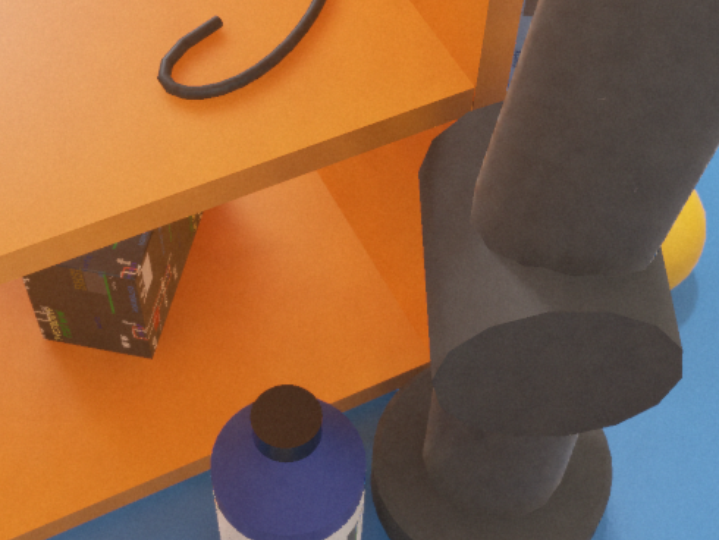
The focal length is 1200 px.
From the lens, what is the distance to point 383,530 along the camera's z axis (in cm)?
61.8

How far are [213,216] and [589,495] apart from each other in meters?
0.27

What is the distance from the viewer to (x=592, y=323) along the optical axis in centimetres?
41.5

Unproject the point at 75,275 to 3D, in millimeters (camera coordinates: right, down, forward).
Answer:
(-142, 3, 600)

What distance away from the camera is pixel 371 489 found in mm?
623

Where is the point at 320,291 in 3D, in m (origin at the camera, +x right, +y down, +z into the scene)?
(-0.022, 0.012, 0.684)

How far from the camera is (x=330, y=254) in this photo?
699 mm

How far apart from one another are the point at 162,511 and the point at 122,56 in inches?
9.82

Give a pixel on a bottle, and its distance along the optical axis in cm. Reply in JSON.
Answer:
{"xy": [291, 490], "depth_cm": 50.6}

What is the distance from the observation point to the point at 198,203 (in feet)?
1.51

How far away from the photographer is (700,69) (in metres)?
0.34

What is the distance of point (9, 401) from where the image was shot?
637 millimetres

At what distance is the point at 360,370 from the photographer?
0.66 meters

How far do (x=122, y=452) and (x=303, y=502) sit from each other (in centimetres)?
15.1
